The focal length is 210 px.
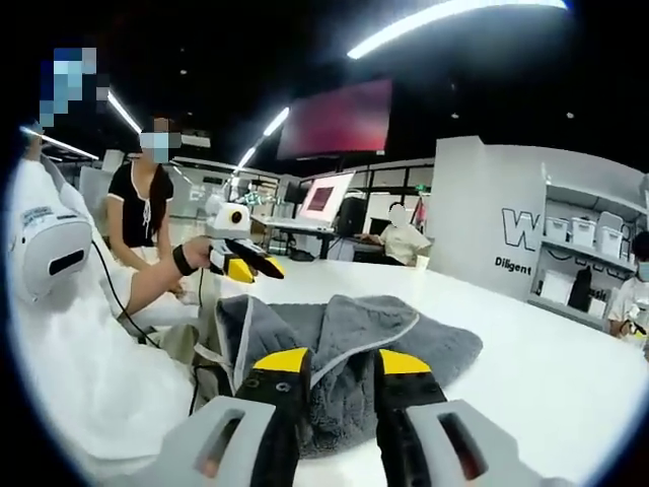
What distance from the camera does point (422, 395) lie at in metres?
0.063

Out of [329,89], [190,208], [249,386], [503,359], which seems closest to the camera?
[249,386]

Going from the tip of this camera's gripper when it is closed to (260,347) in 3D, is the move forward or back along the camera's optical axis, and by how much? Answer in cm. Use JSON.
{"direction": "forward", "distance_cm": 4.0}

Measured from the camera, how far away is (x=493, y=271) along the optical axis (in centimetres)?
217.4

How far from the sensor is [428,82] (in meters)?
1.653

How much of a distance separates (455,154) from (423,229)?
4.071 ft

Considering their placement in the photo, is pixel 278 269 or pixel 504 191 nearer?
pixel 278 269

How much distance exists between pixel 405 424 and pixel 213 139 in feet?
18.435

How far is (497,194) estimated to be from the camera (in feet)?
6.973

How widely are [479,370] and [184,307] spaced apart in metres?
0.602

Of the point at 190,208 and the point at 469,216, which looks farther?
the point at 190,208

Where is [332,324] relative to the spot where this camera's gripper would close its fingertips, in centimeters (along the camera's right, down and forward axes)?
(-1.6, 2.8, 11.9)

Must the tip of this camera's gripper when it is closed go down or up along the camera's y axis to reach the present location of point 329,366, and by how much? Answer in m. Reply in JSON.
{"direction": "down", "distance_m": 0.023}

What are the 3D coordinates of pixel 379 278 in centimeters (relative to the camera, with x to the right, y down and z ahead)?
(15.1, 8.5, 72.7)

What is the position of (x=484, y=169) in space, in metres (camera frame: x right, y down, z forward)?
(1.954, -1.109, 2.175)

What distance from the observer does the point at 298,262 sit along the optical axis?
72.6cm

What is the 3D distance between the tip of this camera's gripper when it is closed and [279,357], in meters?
0.051

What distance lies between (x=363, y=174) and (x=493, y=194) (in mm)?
3384

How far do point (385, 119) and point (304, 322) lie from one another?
698 mm

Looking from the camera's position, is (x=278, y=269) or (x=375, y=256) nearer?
(x=278, y=269)

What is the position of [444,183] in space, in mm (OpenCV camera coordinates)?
(1544, -1007, 2657)

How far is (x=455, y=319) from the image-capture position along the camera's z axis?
1.397 feet

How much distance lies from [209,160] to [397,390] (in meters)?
6.610

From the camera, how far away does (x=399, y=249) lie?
2.299m

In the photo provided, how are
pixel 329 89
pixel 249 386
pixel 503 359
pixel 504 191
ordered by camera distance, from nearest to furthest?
pixel 249 386
pixel 503 359
pixel 329 89
pixel 504 191

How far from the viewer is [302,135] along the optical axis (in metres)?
0.872

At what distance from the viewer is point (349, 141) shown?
0.721 metres
